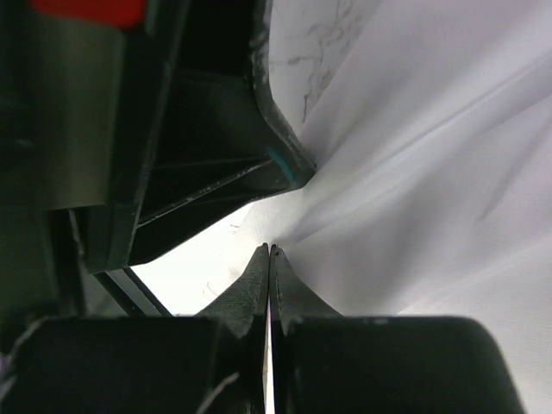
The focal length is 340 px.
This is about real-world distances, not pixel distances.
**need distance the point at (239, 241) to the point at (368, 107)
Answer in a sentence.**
Taking depth into account, the point at (239, 241) and the point at (368, 107) are 92 mm apart.

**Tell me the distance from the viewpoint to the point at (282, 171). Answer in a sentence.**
The point at (282, 171) has a depth from the camera of 117 mm.

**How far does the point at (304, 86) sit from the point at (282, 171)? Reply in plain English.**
Straight-line distance, the point at (282, 171) to the point at (304, 86): 39 mm.

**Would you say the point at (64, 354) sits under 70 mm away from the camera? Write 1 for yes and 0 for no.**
1

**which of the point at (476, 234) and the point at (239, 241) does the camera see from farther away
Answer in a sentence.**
Checking the point at (476, 234) against the point at (239, 241), the farther from the camera turns out to be the point at (239, 241).

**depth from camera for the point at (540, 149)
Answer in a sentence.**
By my estimate, the point at (540, 149) is 105 mm from the camera.

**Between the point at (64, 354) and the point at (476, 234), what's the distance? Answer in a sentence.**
distance from the point at (64, 354) to the point at (476, 234) is roughly 128 mm

